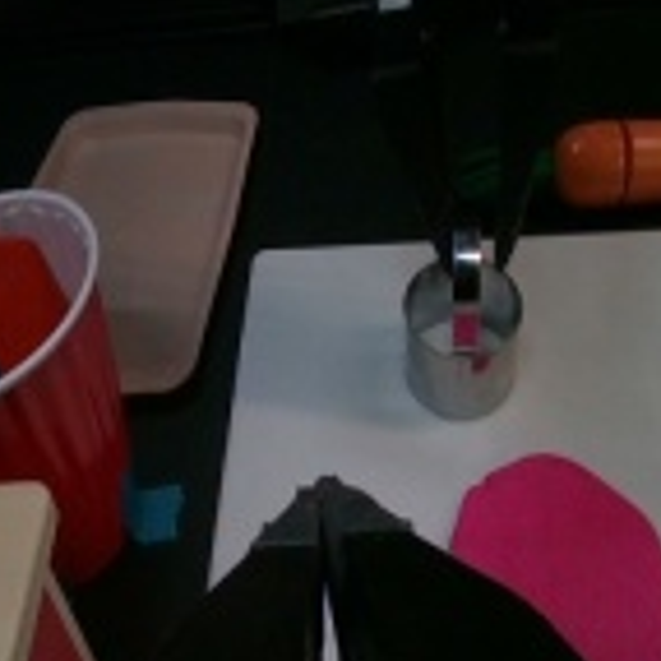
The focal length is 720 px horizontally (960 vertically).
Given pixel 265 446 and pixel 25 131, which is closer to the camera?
pixel 265 446

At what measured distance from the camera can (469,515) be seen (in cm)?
29.6

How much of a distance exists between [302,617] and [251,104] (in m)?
0.44

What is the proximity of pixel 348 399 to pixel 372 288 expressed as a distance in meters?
0.06

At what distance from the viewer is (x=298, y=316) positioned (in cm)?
37.9

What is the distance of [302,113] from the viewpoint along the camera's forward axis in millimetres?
493

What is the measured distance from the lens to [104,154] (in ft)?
1.61

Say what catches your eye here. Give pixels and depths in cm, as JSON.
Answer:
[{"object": "pink tray", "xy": [154, 201], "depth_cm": 45.2}, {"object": "orange toy", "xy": [635, 164], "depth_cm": 37.8}]

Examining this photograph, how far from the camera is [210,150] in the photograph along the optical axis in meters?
0.48

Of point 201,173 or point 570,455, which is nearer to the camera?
point 570,455

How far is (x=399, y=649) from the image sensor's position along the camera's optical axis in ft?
0.27

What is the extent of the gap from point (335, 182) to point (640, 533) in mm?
236

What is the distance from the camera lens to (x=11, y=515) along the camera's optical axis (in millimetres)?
196

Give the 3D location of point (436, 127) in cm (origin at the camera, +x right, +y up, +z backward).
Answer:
(3.9, 5.6, -27.5)

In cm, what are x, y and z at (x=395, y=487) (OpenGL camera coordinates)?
(2.8, -5.1, -31.3)

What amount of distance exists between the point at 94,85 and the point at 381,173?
0.24 m

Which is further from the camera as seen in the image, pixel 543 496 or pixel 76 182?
pixel 76 182

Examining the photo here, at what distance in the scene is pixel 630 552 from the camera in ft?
0.92
